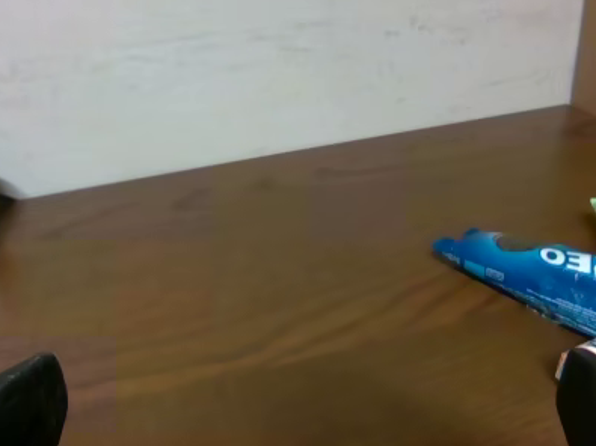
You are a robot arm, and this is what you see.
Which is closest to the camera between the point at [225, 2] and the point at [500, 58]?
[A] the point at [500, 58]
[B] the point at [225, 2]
B
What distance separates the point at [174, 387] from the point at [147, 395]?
17 millimetres
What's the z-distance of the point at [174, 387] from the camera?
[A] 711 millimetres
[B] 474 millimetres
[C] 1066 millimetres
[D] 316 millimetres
D
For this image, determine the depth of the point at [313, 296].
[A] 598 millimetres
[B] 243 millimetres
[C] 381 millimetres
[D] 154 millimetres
C
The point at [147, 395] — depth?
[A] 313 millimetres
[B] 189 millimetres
A
